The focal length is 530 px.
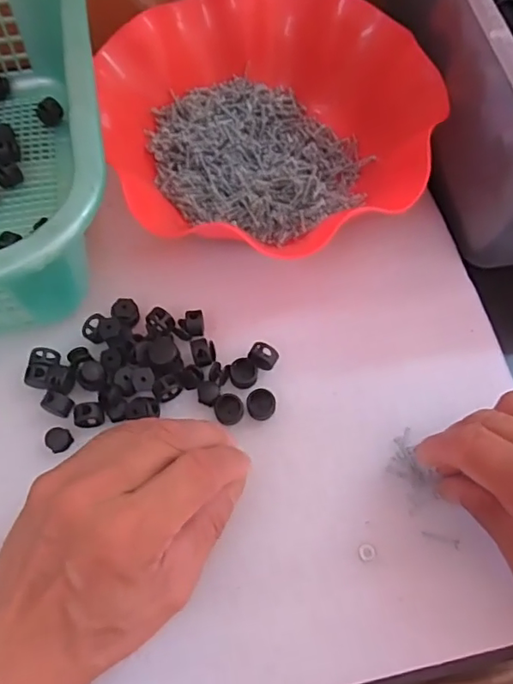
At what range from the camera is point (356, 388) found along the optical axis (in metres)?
0.33

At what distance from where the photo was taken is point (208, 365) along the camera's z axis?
316 mm

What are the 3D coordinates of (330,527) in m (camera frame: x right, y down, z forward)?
(0.040, 0.100, 0.284)

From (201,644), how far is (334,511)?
0.10 m

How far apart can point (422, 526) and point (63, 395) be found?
8.43 inches

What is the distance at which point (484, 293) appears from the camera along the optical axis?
362 mm

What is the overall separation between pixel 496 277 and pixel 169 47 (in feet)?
0.93

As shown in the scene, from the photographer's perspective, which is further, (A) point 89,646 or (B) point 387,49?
(B) point 387,49

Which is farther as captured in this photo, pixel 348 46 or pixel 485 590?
pixel 348 46

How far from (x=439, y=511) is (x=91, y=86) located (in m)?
0.30

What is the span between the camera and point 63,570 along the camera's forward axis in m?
0.20

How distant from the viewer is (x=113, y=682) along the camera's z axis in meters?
0.26

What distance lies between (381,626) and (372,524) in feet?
0.16

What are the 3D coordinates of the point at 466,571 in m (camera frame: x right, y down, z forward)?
(0.109, 0.119, 0.274)

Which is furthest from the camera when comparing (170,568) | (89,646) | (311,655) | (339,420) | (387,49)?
(387,49)

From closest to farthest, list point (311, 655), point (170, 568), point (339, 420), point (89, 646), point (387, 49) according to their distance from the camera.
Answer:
point (89, 646) < point (170, 568) < point (311, 655) < point (339, 420) < point (387, 49)

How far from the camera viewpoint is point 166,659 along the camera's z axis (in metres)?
0.26

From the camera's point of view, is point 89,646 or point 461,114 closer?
point 89,646

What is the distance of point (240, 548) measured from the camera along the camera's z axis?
282mm

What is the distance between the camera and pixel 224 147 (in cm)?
37.3

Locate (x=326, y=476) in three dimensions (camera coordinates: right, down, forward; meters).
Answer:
(0.039, 0.076, 0.295)

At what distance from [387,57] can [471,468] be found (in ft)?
0.95

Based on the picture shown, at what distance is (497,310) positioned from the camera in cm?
36.0
